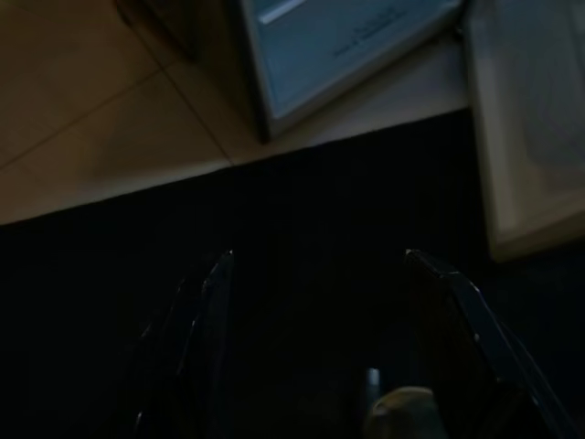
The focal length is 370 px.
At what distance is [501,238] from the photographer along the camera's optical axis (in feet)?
1.916

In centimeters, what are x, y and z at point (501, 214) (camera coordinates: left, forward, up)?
(-33.3, 58.9, 1.0)

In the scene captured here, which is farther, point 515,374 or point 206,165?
point 206,165

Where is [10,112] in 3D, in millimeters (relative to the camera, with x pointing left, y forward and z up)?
(638, 809, 243)

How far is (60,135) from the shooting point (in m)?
0.793

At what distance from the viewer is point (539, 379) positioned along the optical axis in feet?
0.206

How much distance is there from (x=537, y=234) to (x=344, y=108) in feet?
1.372

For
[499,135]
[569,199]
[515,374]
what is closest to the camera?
[515,374]

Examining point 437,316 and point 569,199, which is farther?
point 569,199

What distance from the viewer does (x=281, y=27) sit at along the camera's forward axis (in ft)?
1.603

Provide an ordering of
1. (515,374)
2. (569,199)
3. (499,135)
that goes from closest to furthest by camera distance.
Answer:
(515,374)
(569,199)
(499,135)

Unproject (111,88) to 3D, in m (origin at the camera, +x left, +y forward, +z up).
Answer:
(0.410, 0.808, 0.295)

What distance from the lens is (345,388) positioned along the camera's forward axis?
0.585m

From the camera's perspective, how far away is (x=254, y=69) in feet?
1.652

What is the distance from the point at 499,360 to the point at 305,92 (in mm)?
646

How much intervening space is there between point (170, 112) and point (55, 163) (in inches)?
10.73

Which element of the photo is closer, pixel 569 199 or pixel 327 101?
pixel 569 199

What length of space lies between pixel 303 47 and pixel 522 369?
1.883ft

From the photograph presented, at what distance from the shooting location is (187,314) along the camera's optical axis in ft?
0.240

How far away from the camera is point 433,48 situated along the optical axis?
0.782 m

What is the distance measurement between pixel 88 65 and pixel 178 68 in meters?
0.215

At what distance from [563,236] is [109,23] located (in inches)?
39.03

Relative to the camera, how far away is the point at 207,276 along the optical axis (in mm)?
86
